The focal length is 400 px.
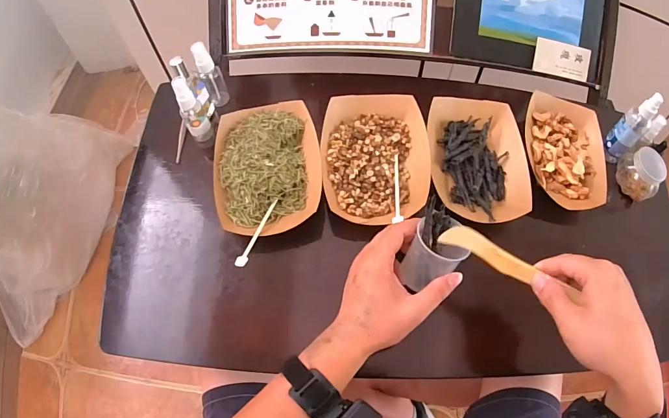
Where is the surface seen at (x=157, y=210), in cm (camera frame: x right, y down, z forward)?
(-21.7, -0.3, 45.7)

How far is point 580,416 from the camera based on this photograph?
232 mm

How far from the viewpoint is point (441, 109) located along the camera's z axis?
0.466 meters

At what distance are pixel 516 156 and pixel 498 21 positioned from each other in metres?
0.216

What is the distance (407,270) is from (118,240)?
351 millimetres

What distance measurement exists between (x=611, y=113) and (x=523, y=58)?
0.185m

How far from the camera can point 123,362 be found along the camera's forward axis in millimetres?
939

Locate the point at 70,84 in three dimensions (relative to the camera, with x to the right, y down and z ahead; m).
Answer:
(-1.084, -0.551, 1.323)

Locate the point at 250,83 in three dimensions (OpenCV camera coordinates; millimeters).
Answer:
(-229, -348, 1036)

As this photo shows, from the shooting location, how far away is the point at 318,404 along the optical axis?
0.316 metres

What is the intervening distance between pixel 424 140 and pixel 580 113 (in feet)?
0.811

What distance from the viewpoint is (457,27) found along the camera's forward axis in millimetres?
511

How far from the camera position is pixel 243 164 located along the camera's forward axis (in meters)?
0.441

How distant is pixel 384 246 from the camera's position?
36.0 centimetres

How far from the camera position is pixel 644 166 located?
1.319ft

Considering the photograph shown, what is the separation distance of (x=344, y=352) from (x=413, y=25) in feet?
1.475

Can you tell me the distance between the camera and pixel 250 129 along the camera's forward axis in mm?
465

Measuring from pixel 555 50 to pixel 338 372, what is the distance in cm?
54.0
